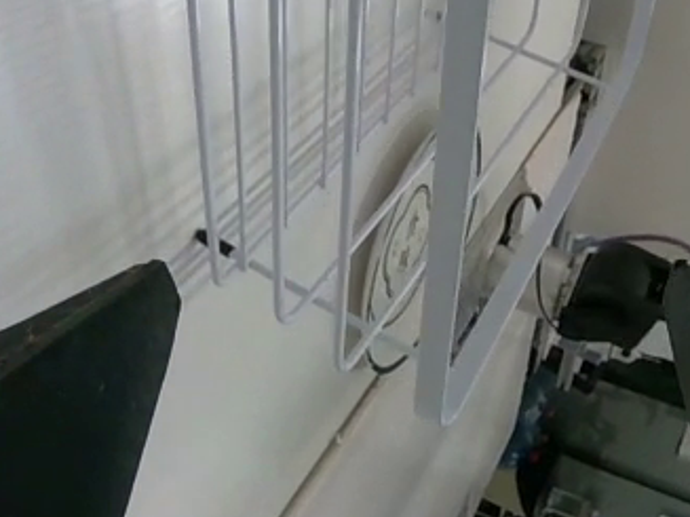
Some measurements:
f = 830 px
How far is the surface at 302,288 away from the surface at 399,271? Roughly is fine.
Around 6 in, point to point.
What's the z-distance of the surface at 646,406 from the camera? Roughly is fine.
It's roughly 206 in from the lens.
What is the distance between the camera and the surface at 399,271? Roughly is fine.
About 22 in.
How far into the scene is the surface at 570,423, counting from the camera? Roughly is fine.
Somewhere near 211 in.
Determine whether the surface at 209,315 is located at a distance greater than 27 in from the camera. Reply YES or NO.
NO
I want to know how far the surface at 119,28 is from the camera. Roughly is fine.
The surface at 119,28 sits about 10 in away.
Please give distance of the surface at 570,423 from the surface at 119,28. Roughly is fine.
Close to 215 in.
